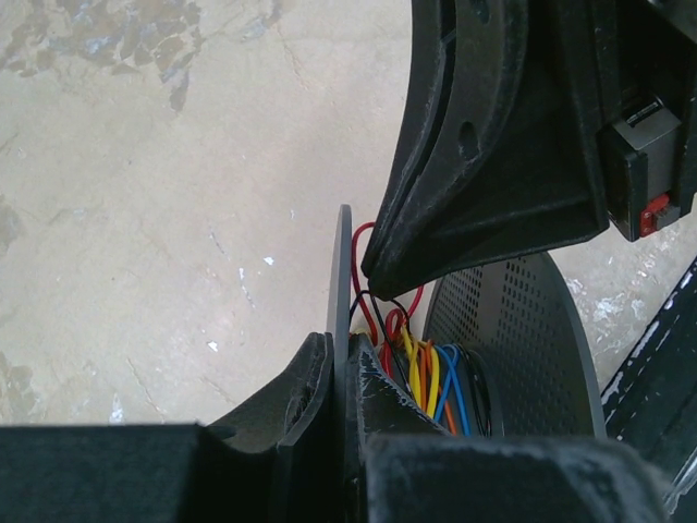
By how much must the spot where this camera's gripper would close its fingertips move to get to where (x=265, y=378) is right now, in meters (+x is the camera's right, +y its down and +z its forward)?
(-0.055, 0.054, 0.176)

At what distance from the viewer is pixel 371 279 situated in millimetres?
167

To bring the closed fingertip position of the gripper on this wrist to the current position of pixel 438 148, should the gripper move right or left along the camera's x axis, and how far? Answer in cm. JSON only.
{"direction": "right", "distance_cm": 2.5}

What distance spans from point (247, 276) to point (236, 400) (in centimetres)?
8.6

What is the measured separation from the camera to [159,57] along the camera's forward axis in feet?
1.235

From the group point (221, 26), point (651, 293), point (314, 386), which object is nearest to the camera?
point (314, 386)

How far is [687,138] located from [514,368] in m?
0.094

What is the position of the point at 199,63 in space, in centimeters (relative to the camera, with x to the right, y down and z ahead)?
(-11.6, -15.5, 37.0)

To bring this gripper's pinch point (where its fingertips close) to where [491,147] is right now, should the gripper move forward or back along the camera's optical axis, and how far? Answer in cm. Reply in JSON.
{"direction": "back", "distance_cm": 4.4}

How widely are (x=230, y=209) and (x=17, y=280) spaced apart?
0.569ft

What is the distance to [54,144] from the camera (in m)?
0.377

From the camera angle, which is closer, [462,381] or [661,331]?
[462,381]

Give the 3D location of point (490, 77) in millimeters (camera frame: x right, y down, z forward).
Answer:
(28, -36, 91)

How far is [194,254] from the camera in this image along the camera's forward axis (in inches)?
13.60

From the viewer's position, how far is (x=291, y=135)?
35.0 cm

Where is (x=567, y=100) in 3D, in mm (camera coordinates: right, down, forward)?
(47, -34, 98)

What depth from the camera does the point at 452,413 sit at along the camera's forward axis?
0.563 ft

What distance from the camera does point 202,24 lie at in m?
0.376

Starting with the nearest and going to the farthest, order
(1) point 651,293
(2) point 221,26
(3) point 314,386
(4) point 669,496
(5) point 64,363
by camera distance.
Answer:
(3) point 314,386, (4) point 669,496, (1) point 651,293, (5) point 64,363, (2) point 221,26

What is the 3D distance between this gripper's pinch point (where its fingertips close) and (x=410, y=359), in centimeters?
4.7

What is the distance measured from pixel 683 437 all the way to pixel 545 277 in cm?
21.6

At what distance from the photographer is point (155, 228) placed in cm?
35.3

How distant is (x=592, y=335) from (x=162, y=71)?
0.373 m

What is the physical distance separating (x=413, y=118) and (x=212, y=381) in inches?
10.18

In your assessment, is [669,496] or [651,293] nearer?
[669,496]

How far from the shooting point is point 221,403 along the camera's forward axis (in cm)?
32.5

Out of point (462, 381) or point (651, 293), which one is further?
point (651, 293)
